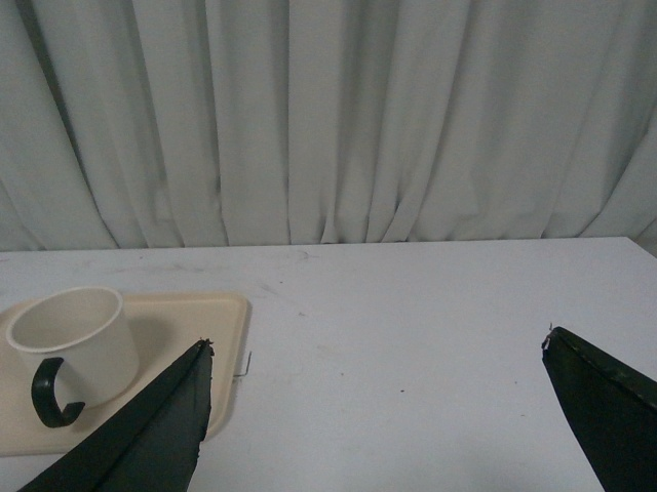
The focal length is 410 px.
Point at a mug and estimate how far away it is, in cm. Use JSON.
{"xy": [76, 342], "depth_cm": 34.6}
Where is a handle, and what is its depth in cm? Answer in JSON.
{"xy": [44, 402], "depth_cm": 31.6}
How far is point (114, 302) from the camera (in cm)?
41.0
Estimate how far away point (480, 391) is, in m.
0.417
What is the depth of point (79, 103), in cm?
52.0
